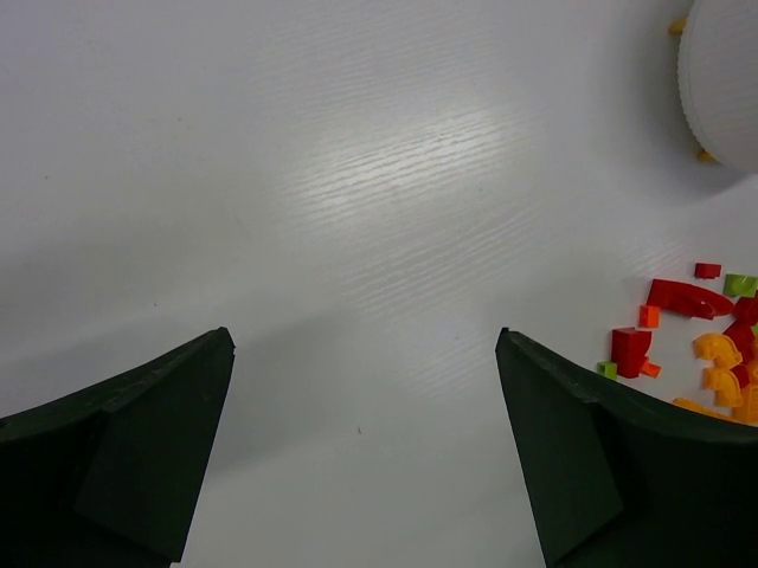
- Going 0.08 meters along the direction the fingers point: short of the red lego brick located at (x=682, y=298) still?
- yep
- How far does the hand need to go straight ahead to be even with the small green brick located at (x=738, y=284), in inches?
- That'd be 5.4 inches.
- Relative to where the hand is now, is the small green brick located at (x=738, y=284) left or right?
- Should be right.
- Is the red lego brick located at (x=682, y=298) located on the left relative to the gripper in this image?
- nope
